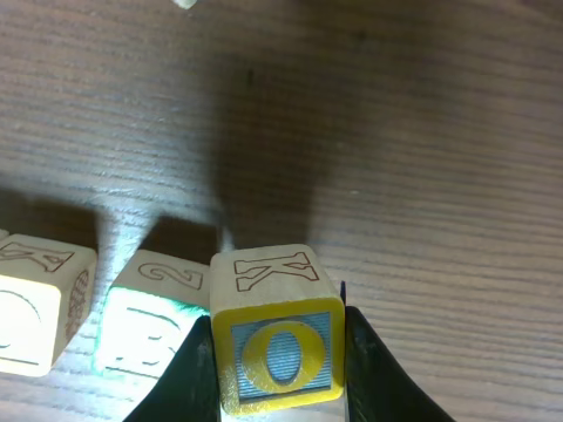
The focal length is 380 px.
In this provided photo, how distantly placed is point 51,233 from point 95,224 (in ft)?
0.052

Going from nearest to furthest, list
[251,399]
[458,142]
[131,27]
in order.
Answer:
[251,399] < [131,27] < [458,142]

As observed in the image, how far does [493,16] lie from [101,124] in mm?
133

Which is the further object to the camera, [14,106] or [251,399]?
[14,106]

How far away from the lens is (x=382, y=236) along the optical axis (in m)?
0.141

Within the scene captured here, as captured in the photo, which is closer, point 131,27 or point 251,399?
point 251,399

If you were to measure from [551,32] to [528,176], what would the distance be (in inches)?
1.93

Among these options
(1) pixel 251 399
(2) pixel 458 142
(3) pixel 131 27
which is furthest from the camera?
(2) pixel 458 142

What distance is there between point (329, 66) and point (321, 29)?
0.011m

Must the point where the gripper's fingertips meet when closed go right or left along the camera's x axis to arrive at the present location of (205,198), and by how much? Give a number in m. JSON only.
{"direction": "left", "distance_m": 0.023}

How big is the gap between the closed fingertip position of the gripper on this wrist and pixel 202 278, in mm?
40

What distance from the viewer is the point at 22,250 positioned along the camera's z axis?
11.7 cm

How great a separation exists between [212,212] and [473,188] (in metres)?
0.094

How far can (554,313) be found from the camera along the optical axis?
15.7cm

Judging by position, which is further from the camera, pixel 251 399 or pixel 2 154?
pixel 2 154

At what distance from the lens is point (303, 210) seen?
0.445 feet

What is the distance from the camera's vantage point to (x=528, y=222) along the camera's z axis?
0.146 meters

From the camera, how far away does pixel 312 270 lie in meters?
0.099

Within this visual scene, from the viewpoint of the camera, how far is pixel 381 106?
0.426ft

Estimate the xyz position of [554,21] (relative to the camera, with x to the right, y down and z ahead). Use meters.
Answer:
(0.091, -0.063, 0.129)

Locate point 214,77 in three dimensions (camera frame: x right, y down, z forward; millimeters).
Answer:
(-22, -43, 122)

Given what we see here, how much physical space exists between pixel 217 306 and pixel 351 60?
0.089m

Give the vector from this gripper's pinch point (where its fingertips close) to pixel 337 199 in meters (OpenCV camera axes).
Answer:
(0.023, -0.038, 0.041)

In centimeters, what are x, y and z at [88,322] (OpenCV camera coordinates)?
(-7.1, 4.1, 13.8)

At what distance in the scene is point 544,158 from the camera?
0.141 meters

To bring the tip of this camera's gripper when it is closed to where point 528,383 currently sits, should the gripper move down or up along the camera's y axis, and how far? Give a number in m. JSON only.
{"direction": "down", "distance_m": 0.039}

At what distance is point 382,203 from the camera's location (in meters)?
0.138
